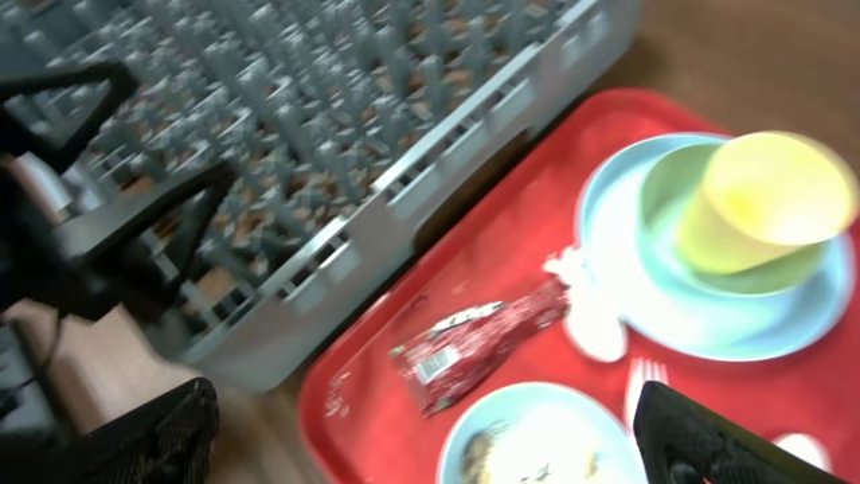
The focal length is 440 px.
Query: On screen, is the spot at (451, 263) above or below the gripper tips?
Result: above
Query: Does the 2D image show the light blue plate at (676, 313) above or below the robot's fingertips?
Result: above
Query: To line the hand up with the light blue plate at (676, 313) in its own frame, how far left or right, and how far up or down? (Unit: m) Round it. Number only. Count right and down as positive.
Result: (0.18, 0.11)
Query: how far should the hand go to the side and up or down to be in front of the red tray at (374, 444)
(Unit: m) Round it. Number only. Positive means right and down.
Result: (-0.04, 0.19)
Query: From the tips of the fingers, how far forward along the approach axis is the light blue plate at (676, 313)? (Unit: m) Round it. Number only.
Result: 0.20
